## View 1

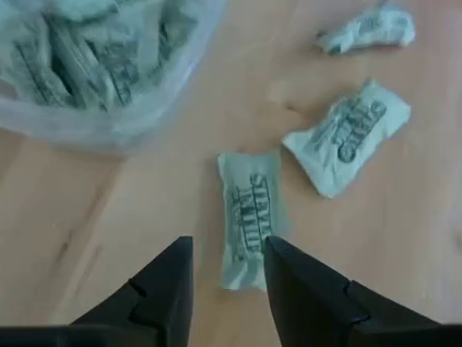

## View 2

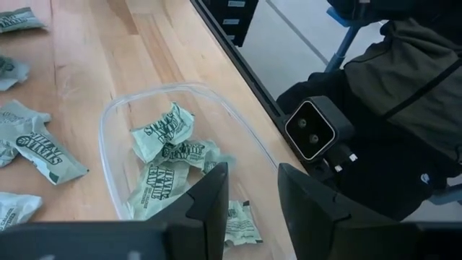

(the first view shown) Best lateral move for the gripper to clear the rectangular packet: left.
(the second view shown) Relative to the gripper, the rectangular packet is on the left.
